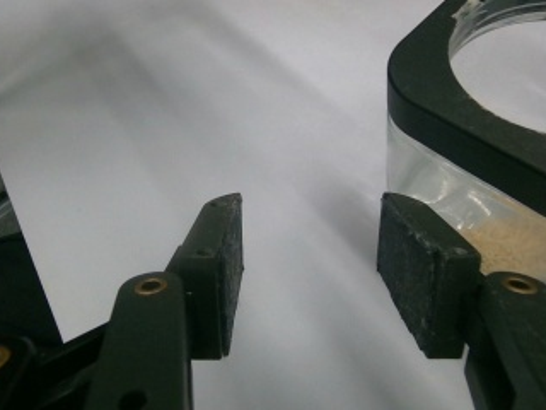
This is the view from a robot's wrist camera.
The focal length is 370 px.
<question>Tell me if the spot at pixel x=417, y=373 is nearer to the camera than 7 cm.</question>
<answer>no</answer>
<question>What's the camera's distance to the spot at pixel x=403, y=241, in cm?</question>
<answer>I'd estimate 8.5 cm.</answer>
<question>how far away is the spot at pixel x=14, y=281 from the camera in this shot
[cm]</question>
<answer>Roughly 27.5 cm from the viewpoint.</answer>
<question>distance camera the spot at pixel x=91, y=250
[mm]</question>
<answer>209 mm, roughly.</answer>
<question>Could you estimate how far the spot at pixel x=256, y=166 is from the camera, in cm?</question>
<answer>Depth: 20.4 cm.</answer>
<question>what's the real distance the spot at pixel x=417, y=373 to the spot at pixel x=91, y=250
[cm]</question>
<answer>Roughly 17.6 cm in a straight line.</answer>
